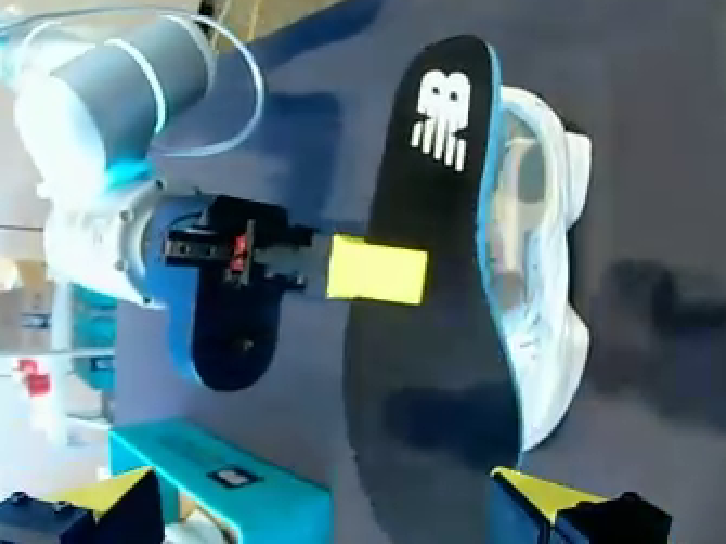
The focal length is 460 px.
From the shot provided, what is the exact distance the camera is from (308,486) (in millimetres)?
525

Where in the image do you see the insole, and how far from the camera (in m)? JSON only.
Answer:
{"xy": [434, 300], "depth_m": 0.188}

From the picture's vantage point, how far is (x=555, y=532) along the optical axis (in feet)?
0.237

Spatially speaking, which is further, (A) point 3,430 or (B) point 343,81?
(A) point 3,430

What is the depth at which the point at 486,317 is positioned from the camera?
0.174 metres

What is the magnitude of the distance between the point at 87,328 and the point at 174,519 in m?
1.244

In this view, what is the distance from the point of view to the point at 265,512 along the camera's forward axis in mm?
446

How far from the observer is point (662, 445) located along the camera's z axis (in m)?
0.304

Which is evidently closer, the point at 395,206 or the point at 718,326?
the point at 395,206

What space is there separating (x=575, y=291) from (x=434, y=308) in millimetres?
237

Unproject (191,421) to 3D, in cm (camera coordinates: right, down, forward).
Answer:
(-28.8, 25.2, 70.8)

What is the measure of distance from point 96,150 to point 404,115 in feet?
0.764

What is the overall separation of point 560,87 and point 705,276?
0.214 m

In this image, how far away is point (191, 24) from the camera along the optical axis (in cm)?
34.4

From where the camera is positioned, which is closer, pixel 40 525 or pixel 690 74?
pixel 40 525

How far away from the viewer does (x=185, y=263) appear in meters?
0.207

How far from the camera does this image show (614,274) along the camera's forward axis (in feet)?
1.142

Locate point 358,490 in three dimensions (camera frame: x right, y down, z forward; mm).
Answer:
(-2, 253, 490)
